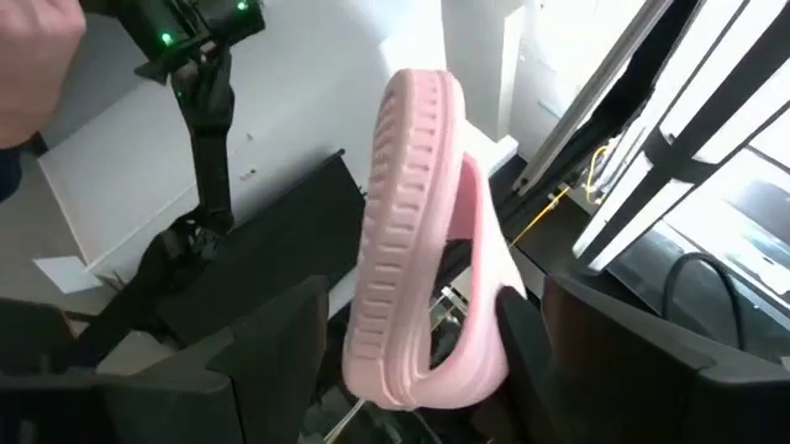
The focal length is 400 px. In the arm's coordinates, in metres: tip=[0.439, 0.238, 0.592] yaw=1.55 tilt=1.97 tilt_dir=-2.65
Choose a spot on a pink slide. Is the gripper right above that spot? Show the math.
Pink slide: at (428, 209)
Going straight down, the gripper lands at: (415, 313)
Error right in the picture ≈ -0.017 m (as if seen from straight overhead; perspective puts the point's pixel right of the landing spot)
Error up in the picture ≈ -0.010 m (as if seen from straight overhead; perspective puts the point's pixel above the landing spot)
Picture right, in the arm's axes = (cos(yaw), sin(yaw)) = (cos(1.55), sin(1.55)) = (0.021, 1.000)
Picture up, in the arm's axes = (-sin(yaw), cos(yaw)) = (-1.000, 0.021)
Move = error right × picture right + error up × picture up = -0.017 × (0.021, 1.000) + (-0.010) × (-1.000, 0.021) = (0.010, -0.017) m
New position = tip + move = (0.439, 0.238) + (0.010, -0.017) = (0.449, 0.221) m
Distance to move = √(0.010² + (-0.017)²) = 0.01972 m
Lined up (within 0.02 m)? 0.01972 < 0.02, so yes
